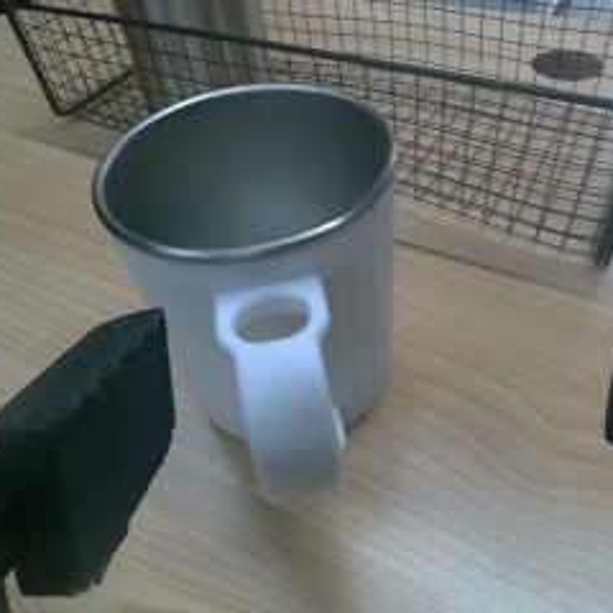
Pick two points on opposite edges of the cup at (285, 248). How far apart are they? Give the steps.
Actual size ≈ 12.4 cm
Endpoints: (201, 94), (371, 406)
Size in the image = √((371 - 201)² + (406 - 94)²) = 355 px
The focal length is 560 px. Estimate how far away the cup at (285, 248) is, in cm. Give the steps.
Depth = focal length × actual size / size in the image = 560 × 12.4 / 355 = 19.6 cm
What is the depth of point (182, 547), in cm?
18.6
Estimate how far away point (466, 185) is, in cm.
30.4
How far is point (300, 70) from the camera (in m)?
0.418
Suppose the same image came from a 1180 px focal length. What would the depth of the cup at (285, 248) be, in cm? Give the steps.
Depth = focal length × actual size / size in the image = 1180 × 12.4 / 355 = 41.2 cm
